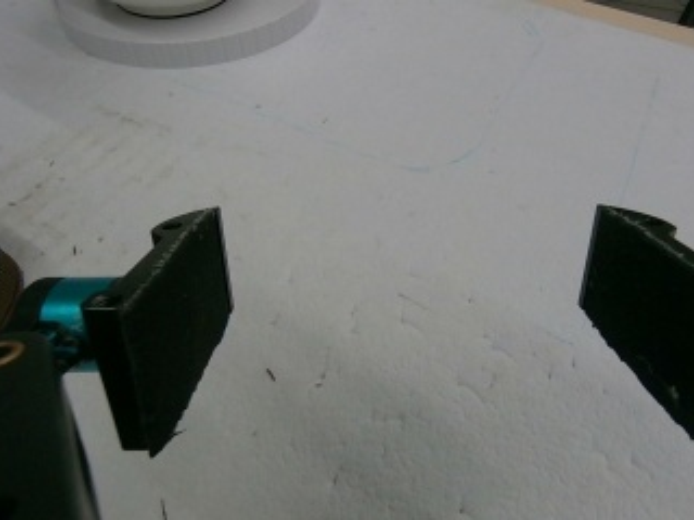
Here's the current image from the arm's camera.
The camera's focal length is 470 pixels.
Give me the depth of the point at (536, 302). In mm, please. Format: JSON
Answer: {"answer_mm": 175}
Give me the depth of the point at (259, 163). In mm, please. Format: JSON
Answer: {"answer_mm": 224}
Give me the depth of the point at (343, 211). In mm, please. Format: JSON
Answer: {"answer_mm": 205}
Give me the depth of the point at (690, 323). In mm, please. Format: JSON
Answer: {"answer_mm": 77}
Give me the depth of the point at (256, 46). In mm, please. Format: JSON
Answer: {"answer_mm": 282}
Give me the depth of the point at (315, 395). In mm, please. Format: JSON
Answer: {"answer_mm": 154}
